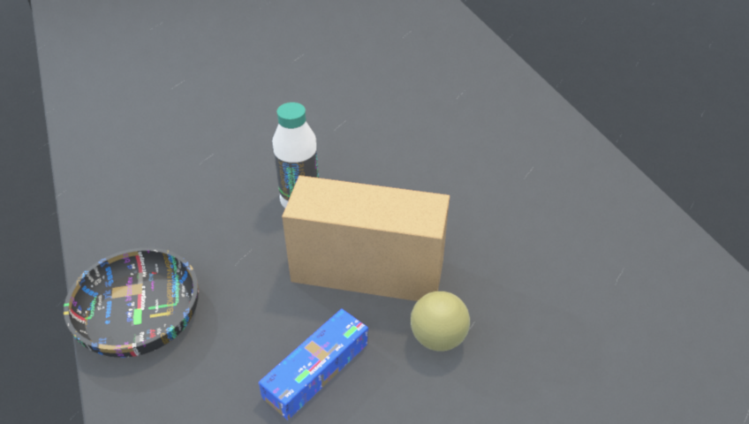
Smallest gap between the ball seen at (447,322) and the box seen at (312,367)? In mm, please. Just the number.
41
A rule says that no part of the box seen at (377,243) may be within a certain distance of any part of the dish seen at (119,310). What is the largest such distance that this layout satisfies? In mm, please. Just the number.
93
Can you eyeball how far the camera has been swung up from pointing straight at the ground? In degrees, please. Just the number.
46
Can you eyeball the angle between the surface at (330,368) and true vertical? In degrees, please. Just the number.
1
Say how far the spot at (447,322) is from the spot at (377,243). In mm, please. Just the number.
101
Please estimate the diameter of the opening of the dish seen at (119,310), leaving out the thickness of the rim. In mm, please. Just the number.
120
